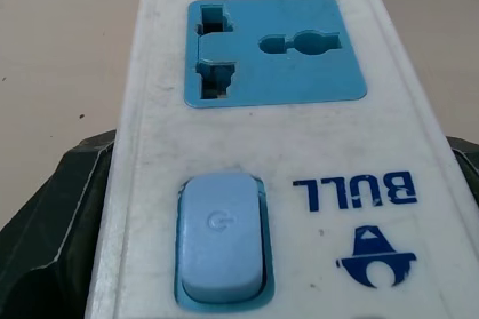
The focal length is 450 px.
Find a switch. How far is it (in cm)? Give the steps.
Pixel: (221, 233)
Edges: (220, 173), (220, 303)
Span in the image = 303 - 173 = 130 px
Physical span ≈ 1.7 cm
Depth = focal length * physical span / span in the image = 450 * 1.7 / 130 = 5.9 cm
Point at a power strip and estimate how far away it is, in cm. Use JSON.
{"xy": [289, 197], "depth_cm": 6.6}
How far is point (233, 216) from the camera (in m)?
0.06
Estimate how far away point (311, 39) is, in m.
0.09
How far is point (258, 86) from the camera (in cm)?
7.9
